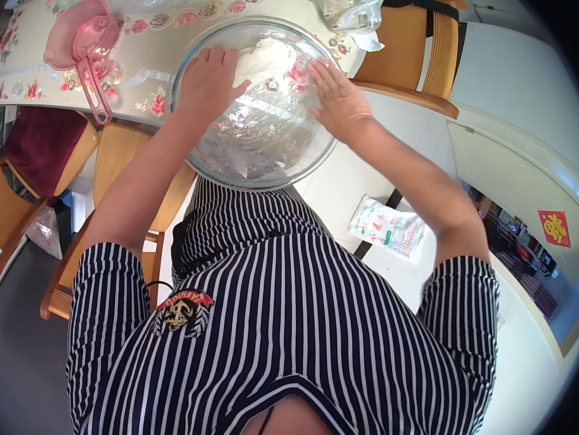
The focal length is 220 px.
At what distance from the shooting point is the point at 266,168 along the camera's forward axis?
0.435 m

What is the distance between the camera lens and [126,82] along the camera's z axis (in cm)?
28.2

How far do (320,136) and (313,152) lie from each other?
3.5 centimetres

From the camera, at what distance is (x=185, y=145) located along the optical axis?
267 mm

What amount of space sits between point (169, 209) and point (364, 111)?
2.438 feet

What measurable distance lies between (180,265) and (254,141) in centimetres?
28.8

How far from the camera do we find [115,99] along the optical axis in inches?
11.34

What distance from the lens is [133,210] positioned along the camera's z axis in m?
0.211

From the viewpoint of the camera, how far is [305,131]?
1.442 ft

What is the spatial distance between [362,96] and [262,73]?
18.0cm

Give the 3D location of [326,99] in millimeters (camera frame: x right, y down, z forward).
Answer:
(68, -201, 340)

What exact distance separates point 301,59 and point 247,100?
0.140 meters

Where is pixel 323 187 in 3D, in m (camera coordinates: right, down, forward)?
(0.271, -0.238, 1.755)

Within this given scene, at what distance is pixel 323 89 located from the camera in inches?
13.52

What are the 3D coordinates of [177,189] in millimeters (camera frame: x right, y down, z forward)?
(-408, -108, 738)

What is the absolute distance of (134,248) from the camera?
21.6 centimetres

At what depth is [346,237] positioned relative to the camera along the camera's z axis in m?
1.761
